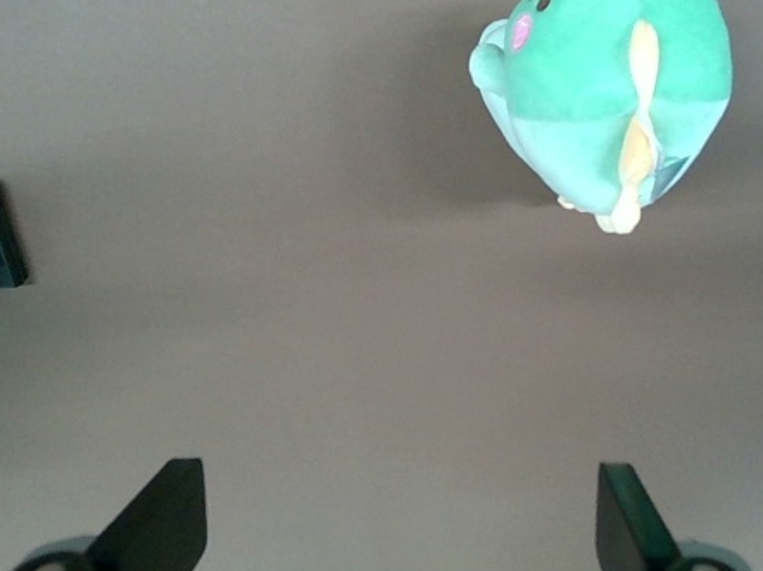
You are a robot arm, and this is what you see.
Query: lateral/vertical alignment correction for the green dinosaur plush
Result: Right 8 centimetres, up 11 centimetres
